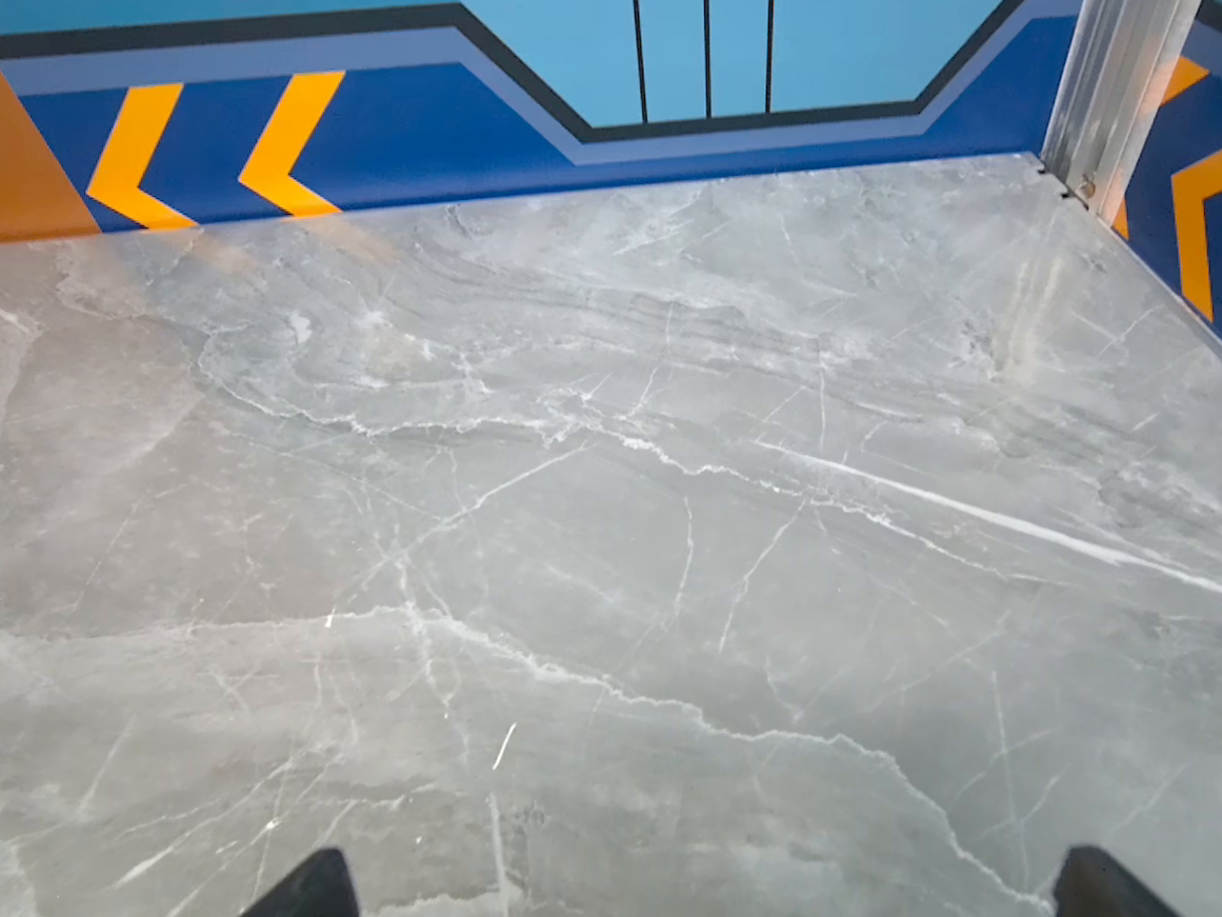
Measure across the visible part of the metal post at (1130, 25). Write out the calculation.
Physical size ≈ 5.7 cm
Opposite edges: (1081, 6), (1182, 46)
Size in the image = √((1182 - 1081)² + (46 - 6)²) = 109 px
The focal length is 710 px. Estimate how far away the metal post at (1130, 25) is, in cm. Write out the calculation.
Depth = focal length × physical size / size in the image = 710 × 5.7 / 109 = 37.1 cm
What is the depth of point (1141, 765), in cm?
18.1
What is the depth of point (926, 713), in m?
0.192
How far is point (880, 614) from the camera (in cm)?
21.3
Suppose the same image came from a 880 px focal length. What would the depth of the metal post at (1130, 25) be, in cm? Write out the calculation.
Depth = focal length × physical size / size in the image = 880 × 5.7 / 109 = 46.0 cm
